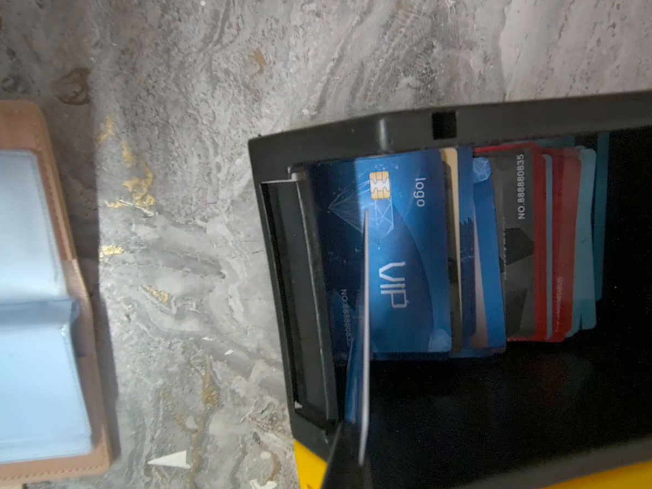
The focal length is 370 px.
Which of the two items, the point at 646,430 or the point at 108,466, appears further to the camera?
the point at 108,466

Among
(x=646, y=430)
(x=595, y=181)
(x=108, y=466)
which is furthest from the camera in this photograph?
(x=108, y=466)

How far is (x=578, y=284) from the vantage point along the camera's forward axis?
6.61 inches

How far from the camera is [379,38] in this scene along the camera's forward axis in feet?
0.522

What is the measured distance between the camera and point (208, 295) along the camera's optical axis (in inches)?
7.05

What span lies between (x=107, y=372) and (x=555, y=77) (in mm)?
254

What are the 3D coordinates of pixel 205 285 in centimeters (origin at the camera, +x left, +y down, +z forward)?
(5.6, 1.8, 17.8)

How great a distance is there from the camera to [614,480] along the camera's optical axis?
12.2 centimetres

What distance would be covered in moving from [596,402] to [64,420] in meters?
0.226

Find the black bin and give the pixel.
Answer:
[536, 115]

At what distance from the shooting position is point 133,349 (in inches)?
7.16

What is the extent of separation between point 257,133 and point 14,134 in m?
0.086

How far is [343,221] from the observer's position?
16.3cm

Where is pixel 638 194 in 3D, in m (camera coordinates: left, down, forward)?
(-0.147, -0.022, 0.158)

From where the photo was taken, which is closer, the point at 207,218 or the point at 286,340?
the point at 286,340

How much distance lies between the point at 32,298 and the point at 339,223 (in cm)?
13.0

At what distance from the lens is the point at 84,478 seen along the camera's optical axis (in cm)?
19.5

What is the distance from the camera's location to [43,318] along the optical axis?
0.162m
